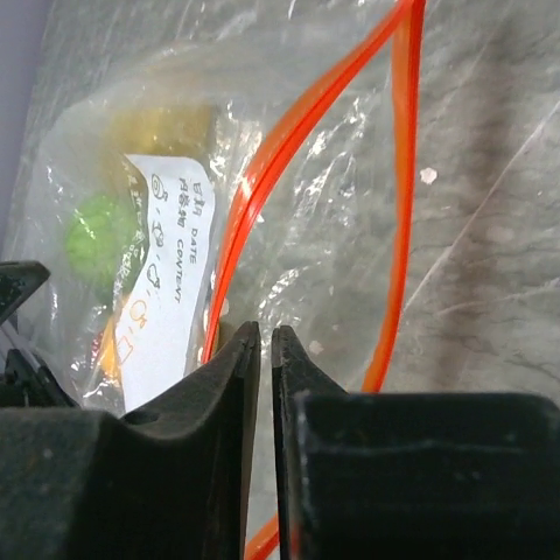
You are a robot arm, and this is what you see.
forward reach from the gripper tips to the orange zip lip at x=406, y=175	78 millimetres.
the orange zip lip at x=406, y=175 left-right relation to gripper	Right.
